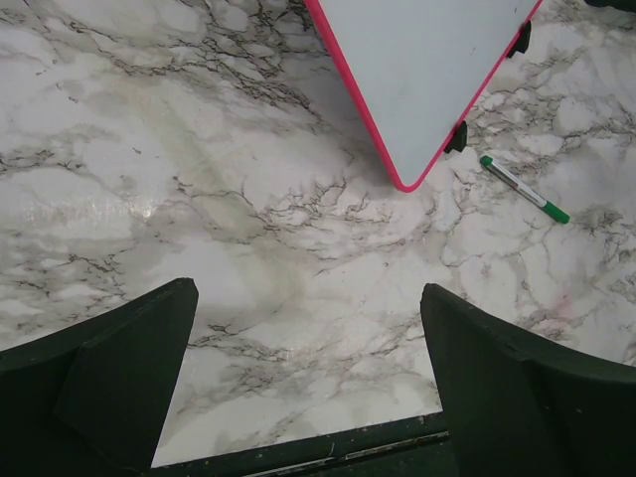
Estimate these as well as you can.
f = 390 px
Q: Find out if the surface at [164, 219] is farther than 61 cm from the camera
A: no
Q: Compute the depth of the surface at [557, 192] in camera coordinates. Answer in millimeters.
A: Looks like 470 mm.
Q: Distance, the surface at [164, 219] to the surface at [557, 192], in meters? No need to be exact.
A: 0.45 m
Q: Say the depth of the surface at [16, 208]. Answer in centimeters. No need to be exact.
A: About 26 cm from the camera.
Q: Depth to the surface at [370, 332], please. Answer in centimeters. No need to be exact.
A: About 36 cm.
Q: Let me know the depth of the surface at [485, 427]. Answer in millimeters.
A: Roughly 91 mm from the viewpoint.
